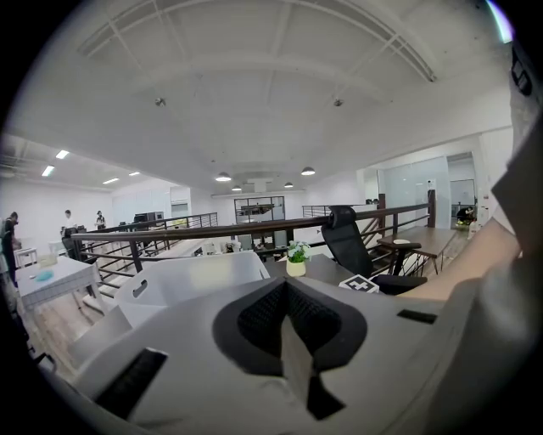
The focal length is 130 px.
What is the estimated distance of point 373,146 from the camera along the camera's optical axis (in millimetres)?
2711

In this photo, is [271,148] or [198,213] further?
[198,213]

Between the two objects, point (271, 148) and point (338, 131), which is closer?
point (338, 131)

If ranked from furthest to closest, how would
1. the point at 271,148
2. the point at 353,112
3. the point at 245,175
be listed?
the point at 245,175 → the point at 271,148 → the point at 353,112

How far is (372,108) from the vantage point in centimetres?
201.7

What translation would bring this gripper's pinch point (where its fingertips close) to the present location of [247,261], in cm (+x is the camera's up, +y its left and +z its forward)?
(-11.1, 12.1, 30.7)

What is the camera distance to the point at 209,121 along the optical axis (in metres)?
2.424

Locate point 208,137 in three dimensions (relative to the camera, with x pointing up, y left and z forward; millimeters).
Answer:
(2117, 1991, 2949)

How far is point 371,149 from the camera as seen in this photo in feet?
9.245

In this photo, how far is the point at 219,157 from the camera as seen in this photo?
4.053 metres

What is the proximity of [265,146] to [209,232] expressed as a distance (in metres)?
3.900

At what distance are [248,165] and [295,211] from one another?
3.704 meters

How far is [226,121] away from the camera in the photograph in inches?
102.78

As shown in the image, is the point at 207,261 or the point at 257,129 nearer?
the point at 207,261

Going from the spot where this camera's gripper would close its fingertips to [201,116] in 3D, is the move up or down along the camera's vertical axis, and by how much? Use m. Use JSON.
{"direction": "up", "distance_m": 2.265}

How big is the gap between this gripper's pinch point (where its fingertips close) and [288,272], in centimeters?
61.5

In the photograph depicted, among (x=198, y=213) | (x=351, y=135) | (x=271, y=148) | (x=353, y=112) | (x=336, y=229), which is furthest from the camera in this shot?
(x=198, y=213)

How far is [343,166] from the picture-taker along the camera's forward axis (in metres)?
4.065

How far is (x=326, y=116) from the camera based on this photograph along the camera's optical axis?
2707mm

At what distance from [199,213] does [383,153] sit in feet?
22.673

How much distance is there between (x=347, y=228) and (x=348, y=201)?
3915mm

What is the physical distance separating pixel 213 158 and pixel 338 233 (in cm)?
473.0

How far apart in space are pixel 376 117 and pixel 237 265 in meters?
3.806

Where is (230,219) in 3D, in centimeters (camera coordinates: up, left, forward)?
(-33.2, 279.6, 686.9)

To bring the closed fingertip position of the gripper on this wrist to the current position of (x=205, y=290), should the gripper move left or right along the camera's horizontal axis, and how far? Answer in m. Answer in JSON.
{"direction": "left", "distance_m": 0.273}

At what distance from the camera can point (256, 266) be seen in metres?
0.389

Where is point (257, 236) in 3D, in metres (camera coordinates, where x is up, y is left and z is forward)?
(-1.385, 1.371, 7.558)
